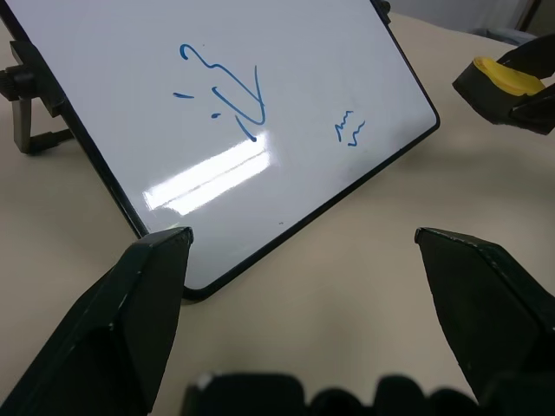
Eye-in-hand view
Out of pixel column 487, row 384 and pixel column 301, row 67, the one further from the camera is pixel column 301, row 67.
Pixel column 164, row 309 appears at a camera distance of 7.9 centimetres.
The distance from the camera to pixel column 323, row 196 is 21.9 centimetres.
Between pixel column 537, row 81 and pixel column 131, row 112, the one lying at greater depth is pixel column 537, row 81.
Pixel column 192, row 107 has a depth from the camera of 18.8 centimetres.
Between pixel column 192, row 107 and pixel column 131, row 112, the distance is 3.2 centimetres.
